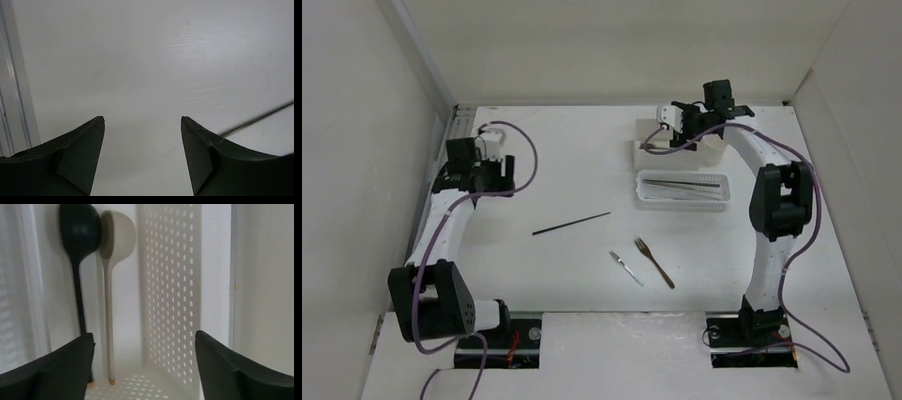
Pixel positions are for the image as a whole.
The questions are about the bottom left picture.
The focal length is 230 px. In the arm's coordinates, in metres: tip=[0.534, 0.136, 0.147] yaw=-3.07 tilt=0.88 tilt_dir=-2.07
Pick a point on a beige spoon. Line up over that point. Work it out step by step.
Beige spoon: pixel (113, 237)
Going straight down, the gripper lands at: (91, 313)
Gap right in the image ~ 0.013 m
Gap up in the image ~ 0.073 m
Image right, in the arm's axes = (cos(yaw), sin(yaw)) = (cos(-3.07), sin(-3.07)) = (-0.997, -0.072)
Image up, in the arm's axes = (-sin(yaw), cos(yaw)) = (0.072, -0.997)
Move = gap right * image right + gap up * image up = 0.013 * (-0.997, -0.072) + 0.073 * (0.072, -0.997) = (-0.008, -0.074) m
New position = tip + move = (0.534, 0.136) + (-0.008, -0.074) = (0.526, 0.062) m
Distance to move = sqrt((-0.008)**2 + (-0.074)**2) = 0.074 m
Lined up before the move (within 0.02 m)? 0.074 >= 0.02, so no
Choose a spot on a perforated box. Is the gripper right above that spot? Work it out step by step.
Perforated box: pixel (168, 283)
Going straight down, the gripper lands at: (91, 313)
Gap right in the image ~ 0.058 m
Gap up in the image ~ 0.031 m
Image right, in the arm's axes = (cos(yaw), sin(yaw)) = (cos(-3.07), sin(-3.07)) = (-0.997, -0.072)
Image up, in the arm's axes = (-sin(yaw), cos(yaw)) = (0.072, -0.997)
Move = gap right * image right + gap up * image up = 0.058 * (-0.997, -0.072) + 0.031 * (0.072, -0.997) = (-0.056, -0.035) m
New position = tip + move = (0.534, 0.136) + (-0.056, -0.035) = (0.478, 0.101) m
Distance to move = sqrt((-0.056)**2 + (-0.035)**2) = 0.066 m
Lined up (within 0.02 m)? 0.066 >= 0.02, so no
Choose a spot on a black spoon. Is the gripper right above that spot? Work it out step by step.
Black spoon: pixel (77, 256)
Going straight down, the gripper lands at: (91, 313)
Gap right in the image ~ -0.015 m
Gap up in the image ~ 0.057 m
Image right, in the arm's axes = (cos(yaw), sin(yaw)) = (cos(-3.07), sin(-3.07)) = (-0.997, -0.072)
Image up, in the arm's axes = (-sin(yaw), cos(yaw)) = (0.072, -0.997)
Move = gap right * image right + gap up * image up = -0.015 * (-0.997, -0.072) + 0.057 * (0.072, -0.997) = (0.019, -0.056) m
New position = tip + move = (0.534, 0.136) + (0.019, -0.056) = (0.553, 0.080) m
Distance to move = sqrt(0.019**2 + (-0.056)**2) = 0.059 m
Lined up (within 0.02 m)? 0.059 >= 0.02, so no
